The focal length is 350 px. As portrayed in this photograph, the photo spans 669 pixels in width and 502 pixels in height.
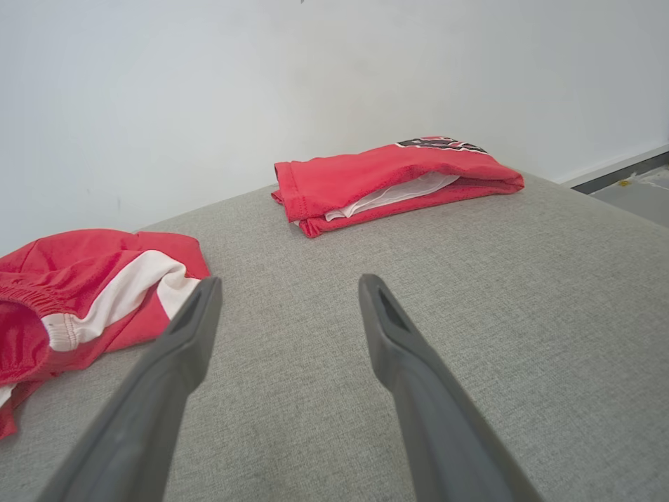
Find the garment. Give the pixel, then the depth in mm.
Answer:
(27, 293), 198 mm

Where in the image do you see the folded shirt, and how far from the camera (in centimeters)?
[393, 177], 30.4 centimeters

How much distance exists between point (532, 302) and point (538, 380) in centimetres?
5.5

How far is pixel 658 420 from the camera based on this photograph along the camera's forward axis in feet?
0.47

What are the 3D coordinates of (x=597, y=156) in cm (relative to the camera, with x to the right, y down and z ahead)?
(60.3, -21.7, 84.0)

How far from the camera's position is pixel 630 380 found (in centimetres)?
16.0

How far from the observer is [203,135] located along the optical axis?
0.56 m

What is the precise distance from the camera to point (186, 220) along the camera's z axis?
408 mm

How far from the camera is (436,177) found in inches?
12.61

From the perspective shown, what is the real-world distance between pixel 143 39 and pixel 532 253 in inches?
21.99

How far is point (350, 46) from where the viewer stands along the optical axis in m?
0.57

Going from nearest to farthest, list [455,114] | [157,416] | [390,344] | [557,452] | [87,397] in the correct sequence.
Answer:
[157,416] → [390,344] → [557,452] → [87,397] → [455,114]

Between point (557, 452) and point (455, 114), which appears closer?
point (557, 452)

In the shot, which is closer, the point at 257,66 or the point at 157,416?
the point at 157,416

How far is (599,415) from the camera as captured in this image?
0.15 metres

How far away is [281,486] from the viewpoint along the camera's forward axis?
0.14 m

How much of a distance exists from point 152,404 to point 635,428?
18.6 centimetres

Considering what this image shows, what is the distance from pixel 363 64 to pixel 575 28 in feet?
1.39

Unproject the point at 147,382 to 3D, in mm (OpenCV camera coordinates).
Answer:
(-39, 27, 65)
